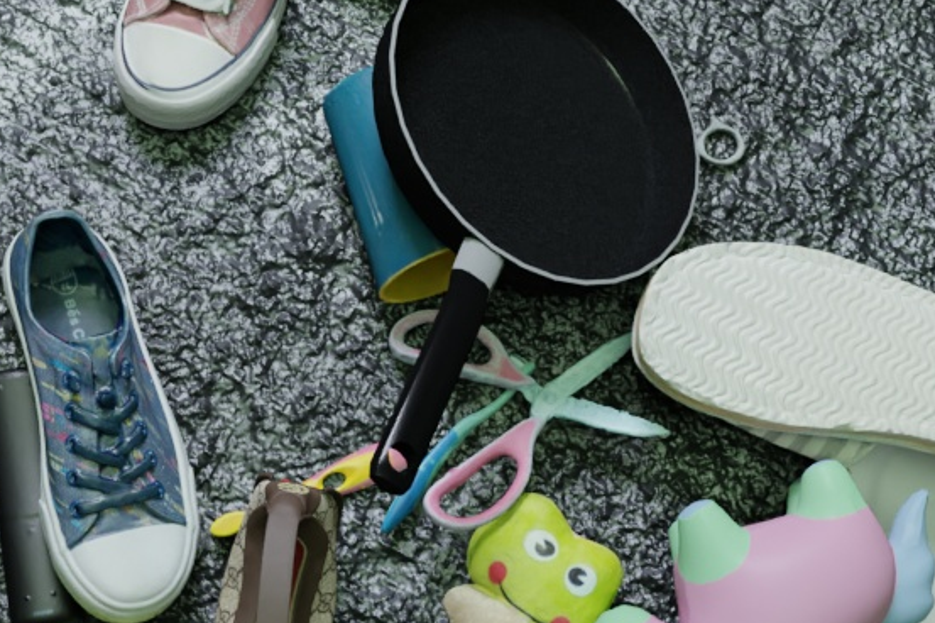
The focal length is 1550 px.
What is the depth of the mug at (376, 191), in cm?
89.4
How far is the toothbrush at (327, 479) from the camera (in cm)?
89.2
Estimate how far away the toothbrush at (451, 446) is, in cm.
90.0
